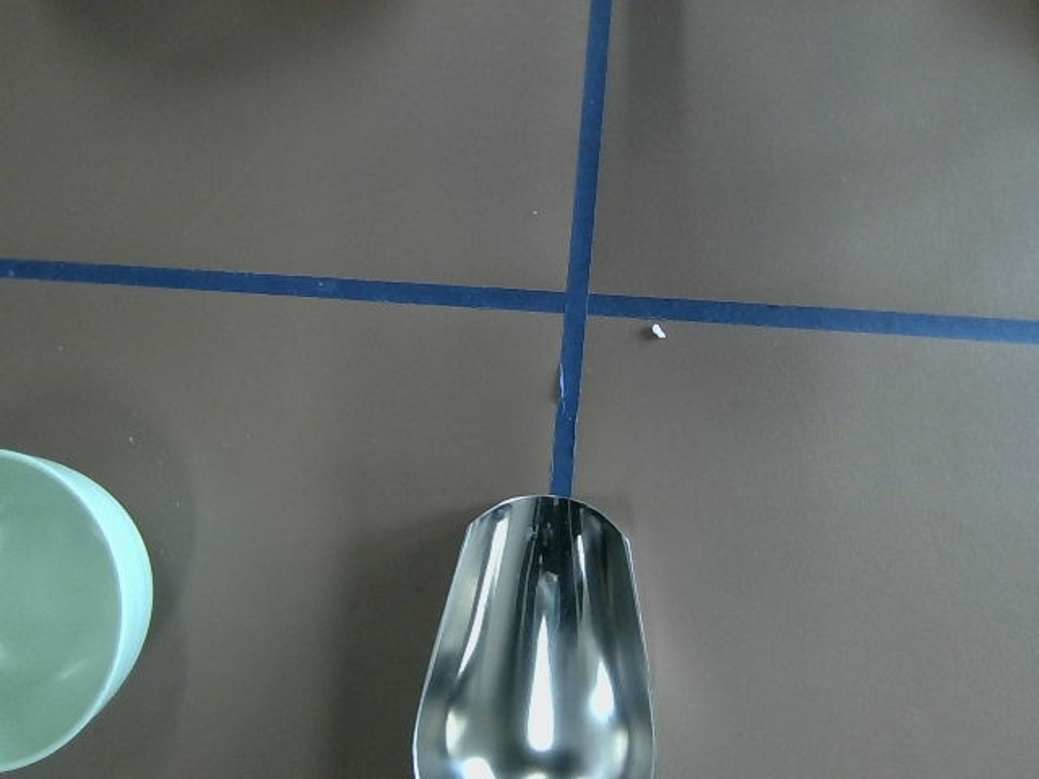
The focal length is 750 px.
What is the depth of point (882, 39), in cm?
34.3
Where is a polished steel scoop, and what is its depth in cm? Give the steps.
Pixel: (489, 721)
Opposite edges: (437, 637), (642, 637)
Size in pixels = 642 - 437 = 205 px
Actual size ≈ 8.8 cm
Depth = focal length * actual size / size in pixels = 750 * 8.8 / 205 = 32.2 cm
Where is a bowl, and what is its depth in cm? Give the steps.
Pixel: (73, 555)
Opposite edges: (76, 473), (76, 734)
Size in pixels = 734 - 473 = 261 px
Actual size ≈ 11.9 cm
Depth = focal length * actual size / size in pixels = 750 * 11.9 / 261 = 34.2 cm
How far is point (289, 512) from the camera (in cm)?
36.1
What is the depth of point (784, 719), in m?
0.332
